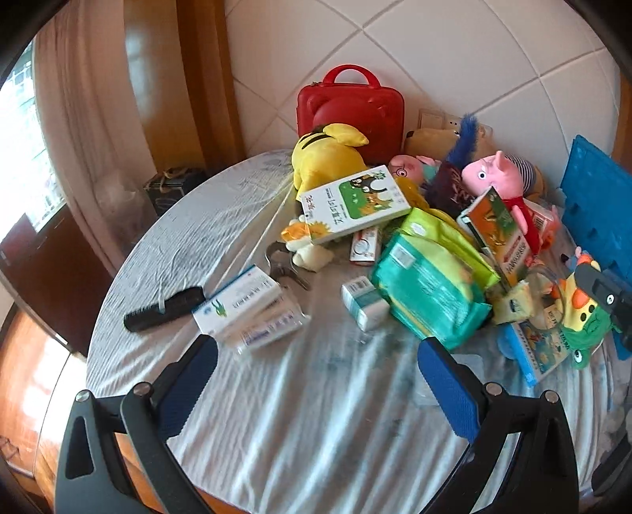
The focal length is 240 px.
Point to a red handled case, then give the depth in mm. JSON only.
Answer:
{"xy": [352, 113], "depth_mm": 523}

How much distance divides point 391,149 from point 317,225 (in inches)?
15.71

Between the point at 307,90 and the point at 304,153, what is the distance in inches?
8.92

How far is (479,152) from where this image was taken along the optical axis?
48.2 cm

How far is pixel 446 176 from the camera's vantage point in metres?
0.350

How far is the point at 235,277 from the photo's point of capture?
1.134 feet

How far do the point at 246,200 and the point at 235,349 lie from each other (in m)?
0.379

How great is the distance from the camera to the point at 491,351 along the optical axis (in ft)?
0.858

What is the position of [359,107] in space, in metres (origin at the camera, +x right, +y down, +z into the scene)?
(0.112, -0.405, 0.513)

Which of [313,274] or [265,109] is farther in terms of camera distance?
[265,109]

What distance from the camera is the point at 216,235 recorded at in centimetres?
46.4

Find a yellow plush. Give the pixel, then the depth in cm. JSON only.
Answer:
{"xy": [328, 156], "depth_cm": 45.1}

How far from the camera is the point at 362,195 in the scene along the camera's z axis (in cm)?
36.9

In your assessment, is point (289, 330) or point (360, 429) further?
point (289, 330)

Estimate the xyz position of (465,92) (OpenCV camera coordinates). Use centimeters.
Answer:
(45.9, -53.1, 48.6)

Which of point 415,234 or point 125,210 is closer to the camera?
point 415,234

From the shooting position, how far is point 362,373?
26.7 cm

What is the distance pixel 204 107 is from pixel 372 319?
0.839 m

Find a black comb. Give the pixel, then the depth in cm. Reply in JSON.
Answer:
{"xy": [169, 309], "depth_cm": 31.0}

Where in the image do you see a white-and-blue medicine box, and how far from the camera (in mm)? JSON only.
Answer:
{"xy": [239, 303], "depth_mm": 306}

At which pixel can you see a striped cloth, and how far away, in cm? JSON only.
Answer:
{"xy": [300, 415], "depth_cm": 23.6}

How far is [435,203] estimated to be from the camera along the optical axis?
13.88 inches

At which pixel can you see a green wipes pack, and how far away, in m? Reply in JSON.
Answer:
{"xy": [431, 293], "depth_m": 0.272}
